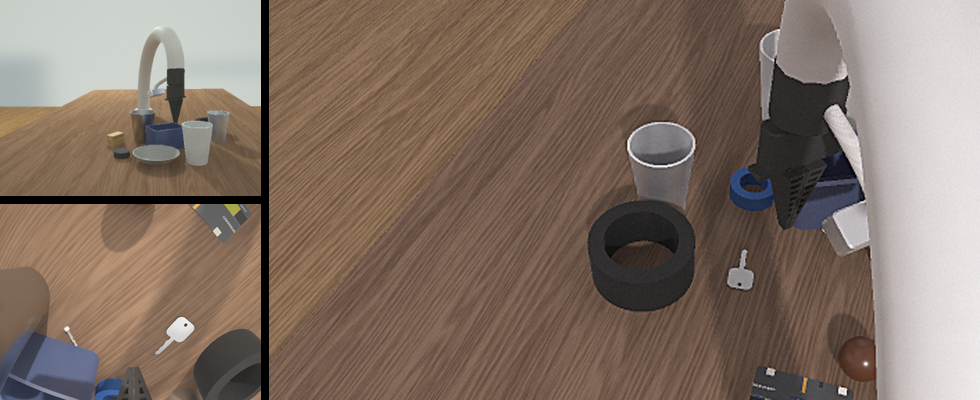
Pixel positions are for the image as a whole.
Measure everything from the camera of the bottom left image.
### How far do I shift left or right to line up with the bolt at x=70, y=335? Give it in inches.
left 2.6

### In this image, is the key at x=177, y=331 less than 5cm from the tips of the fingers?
No

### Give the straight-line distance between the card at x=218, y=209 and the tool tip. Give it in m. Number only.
0.161

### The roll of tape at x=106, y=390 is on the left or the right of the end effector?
left

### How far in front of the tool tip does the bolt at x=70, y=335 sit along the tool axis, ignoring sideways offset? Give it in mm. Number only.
48

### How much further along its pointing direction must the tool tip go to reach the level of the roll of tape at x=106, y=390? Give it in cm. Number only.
3.3

